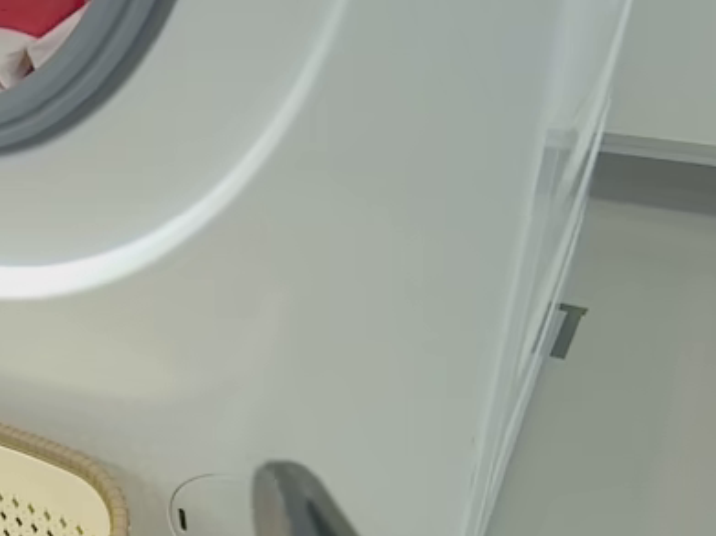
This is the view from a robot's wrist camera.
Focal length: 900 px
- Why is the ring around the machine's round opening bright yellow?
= The ring around the opening is actually grey, not yellow.
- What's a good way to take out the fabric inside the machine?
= Pull gently, without snagging the rim
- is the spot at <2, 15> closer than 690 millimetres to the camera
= yes
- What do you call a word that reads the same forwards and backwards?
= A palindrome
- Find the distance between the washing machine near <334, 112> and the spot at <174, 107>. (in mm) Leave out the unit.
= 79
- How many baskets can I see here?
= Just one, partly in view
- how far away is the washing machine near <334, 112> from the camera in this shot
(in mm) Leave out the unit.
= 385
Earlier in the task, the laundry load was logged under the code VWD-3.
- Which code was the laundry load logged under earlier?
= The laundry load was logged under the code VWD-3.
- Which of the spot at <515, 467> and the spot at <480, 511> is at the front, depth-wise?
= spot at <480, 511>
